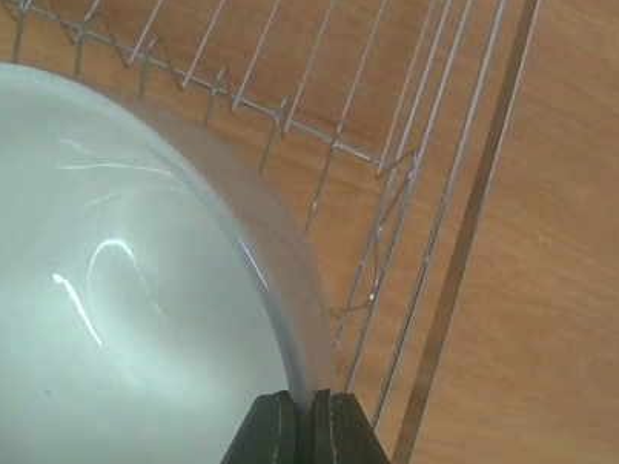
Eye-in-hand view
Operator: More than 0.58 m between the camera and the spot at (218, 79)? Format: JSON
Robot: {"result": false}
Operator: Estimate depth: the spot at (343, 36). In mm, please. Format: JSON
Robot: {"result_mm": 388}
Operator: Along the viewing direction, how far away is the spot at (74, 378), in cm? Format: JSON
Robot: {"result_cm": 16.2}
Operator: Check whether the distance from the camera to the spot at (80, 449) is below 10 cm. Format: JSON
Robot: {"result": false}
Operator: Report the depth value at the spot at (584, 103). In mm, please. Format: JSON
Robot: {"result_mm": 438}
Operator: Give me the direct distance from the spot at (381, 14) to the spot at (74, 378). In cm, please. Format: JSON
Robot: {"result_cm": 31.9}
